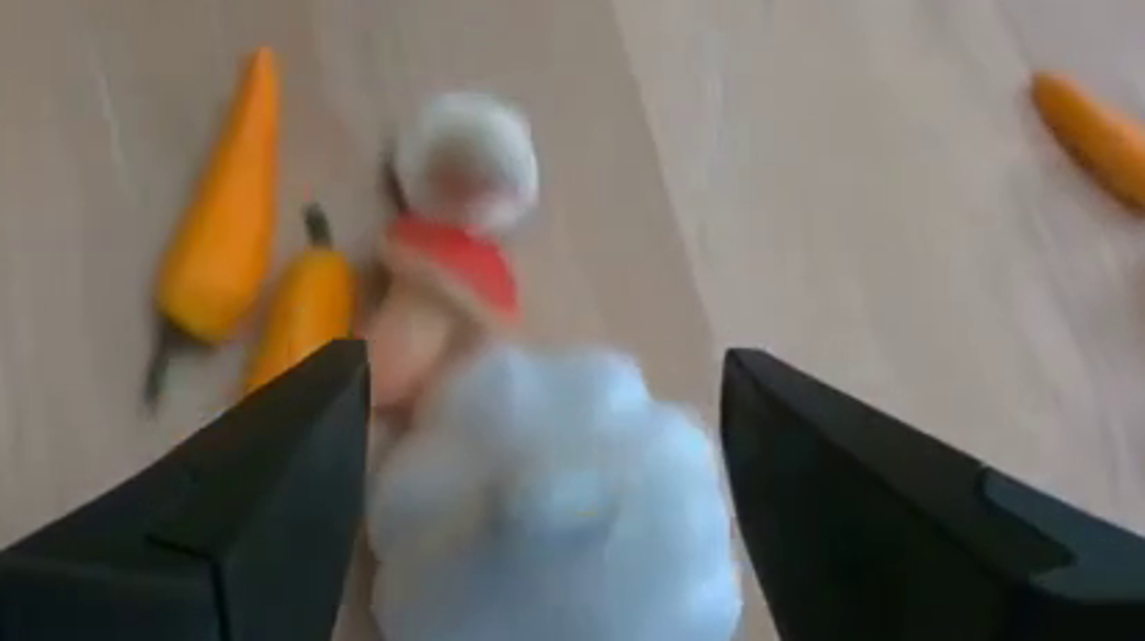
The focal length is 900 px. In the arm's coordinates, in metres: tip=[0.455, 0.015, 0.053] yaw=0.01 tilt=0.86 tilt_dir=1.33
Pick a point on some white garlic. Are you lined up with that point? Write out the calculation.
White garlic: at (554, 509)
Spot straight below the gripper: (500, 422)
Gap right in the picture ≈ 0.003 m
Gap up in the picture ≈ -0.014 m
Picture right, in the arm's axes = (cos(yaw), sin(yaw)) = (cos(0.01), sin(0.01)) = (1.000, 0.010)
Picture up, in the arm's axes = (-sin(yaw), cos(yaw)) = (-0.010, 1.000)
Move = gap right · picture right + gap up · picture up = 0.003 · (1.000, 0.010) + (-0.014) · (-0.010, 1.000) = (0.003, -0.014) m
New position = tip + move = (0.455, 0.015) + (0.003, -0.014) = (0.458, 0.001) m
Distance to move = √(0.003² + (-0.014)²) = 0.014 m
Lined up (within 0.02 m)? 0.014 < 0.02, so yes
